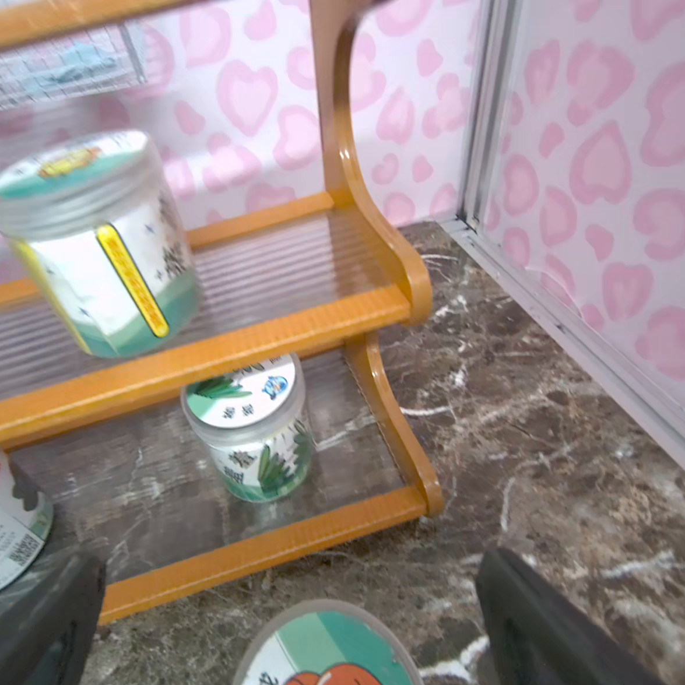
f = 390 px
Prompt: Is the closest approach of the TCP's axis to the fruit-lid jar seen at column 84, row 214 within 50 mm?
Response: Nope.

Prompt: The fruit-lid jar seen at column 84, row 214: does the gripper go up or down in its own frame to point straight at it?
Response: Up.

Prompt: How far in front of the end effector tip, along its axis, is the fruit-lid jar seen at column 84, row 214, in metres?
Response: 0.114 m.

